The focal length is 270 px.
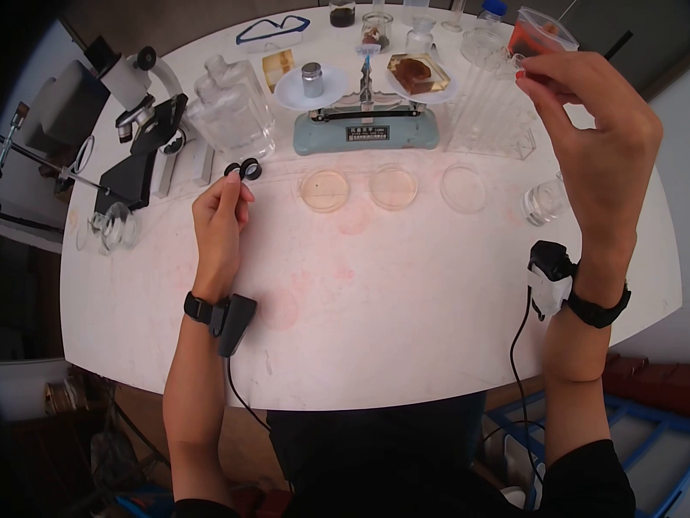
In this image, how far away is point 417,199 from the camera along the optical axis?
0.317m

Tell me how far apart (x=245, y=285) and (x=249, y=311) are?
0.055 metres

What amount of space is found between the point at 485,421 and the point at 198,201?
49.96 inches

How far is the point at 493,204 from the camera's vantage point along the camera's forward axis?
1.015 ft

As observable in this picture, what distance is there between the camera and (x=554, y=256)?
166 mm

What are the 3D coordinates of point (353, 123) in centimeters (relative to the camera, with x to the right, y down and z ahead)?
(0.6, -17.0, 30.2)

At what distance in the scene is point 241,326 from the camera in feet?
0.864

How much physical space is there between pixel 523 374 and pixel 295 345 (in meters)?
0.309

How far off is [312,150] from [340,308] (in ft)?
0.674

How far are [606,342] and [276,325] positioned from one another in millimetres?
376

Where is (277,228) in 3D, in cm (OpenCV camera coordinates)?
(-8.4, -3.8, 32.0)

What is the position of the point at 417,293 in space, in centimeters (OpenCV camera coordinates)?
(8.4, 4.0, 30.2)

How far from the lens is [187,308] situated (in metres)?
0.257

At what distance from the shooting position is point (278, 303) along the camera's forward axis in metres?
0.308

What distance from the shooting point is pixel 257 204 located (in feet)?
1.073

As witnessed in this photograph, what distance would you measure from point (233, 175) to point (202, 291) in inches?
5.09

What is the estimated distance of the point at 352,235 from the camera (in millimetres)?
315

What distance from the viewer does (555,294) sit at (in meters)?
0.161
